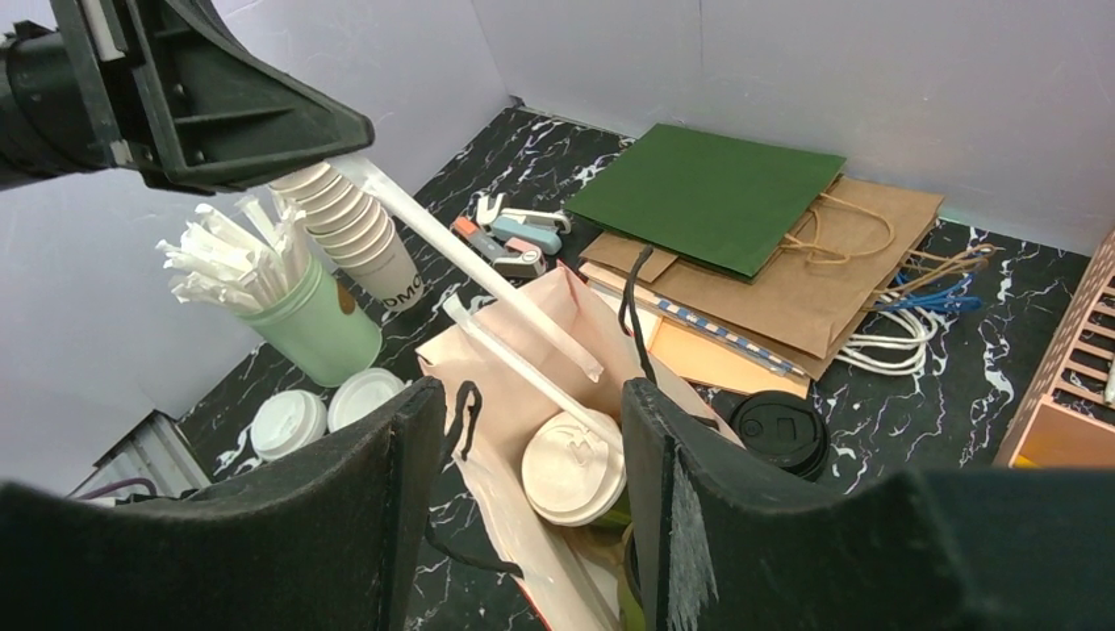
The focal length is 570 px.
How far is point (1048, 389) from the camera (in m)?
0.407
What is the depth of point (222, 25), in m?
0.280
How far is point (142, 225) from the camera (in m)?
0.671
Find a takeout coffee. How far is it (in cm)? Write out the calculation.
Pixel: (776, 431)
Edges: (731, 409), (828, 448)
Size in pixels = √((828 − 731)² + (448 − 409)²) = 105 px
Real size ≈ 8.6 cm
Depth = focal length × real size ÷ size in pixels = 570 × 8.6 ÷ 105 = 46.7 cm
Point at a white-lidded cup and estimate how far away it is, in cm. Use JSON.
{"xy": [572, 466], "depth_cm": 43.0}
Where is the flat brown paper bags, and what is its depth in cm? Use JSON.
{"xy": [802, 283], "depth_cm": 56.2}
